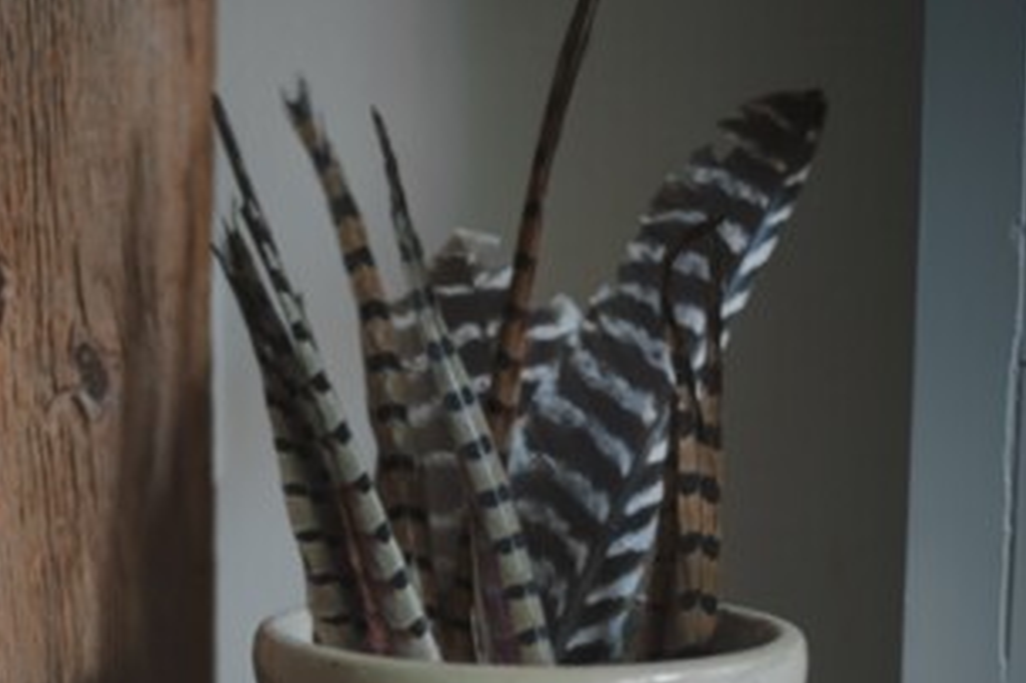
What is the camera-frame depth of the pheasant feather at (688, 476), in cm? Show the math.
Opposite edges: (686, 250), (668, 658)
Actual size across the line of sight ≈ 13.9 cm
Size in the image = √((686 − 668)² + (658 − 250)²) = 408 px
Focal length ≈ 2790 px
Depth = focal length × actual size ÷ size in the image = 2790 × 13.9 ÷ 408 = 95.1 cm
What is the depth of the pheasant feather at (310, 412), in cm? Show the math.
Opposite edges: (215, 100), (401, 658)
Actual size across the line of sight ≈ 19.8 cm
Size in the image = √((401 − 215)² + (658 − 100)²) = 588 px
Depth = focal length × actual size ÷ size in the image = 2790 × 19.8 ÷ 588 = 93.9 cm
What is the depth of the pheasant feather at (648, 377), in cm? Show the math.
Opposite edges: (730, 115), (608, 662)
Actual size across the line of sight ≈ 20.0 cm
Size in the image = √((730 − 608)² + (662 − 115)²) = 560 px
Depth = focal length × actual size ÷ size in the image = 2790 × 20.0 ÷ 560 = 99.6 cm
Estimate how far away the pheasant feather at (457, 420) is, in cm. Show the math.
Opposite edges: (374, 110), (544, 665)
Actual size across the line of sight ≈ 19.4 cm
Size in the image = √((544 − 374)² + (665 − 110)²) = 580 px
Depth = focal length × actual size ÷ size in the image = 2790 × 19.4 ÷ 580 = 93.3 cm
